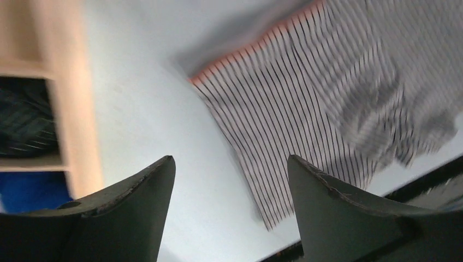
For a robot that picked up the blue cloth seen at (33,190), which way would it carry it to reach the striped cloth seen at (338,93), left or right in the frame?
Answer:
Right.
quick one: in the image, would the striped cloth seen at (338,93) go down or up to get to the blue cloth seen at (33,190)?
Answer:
Down.
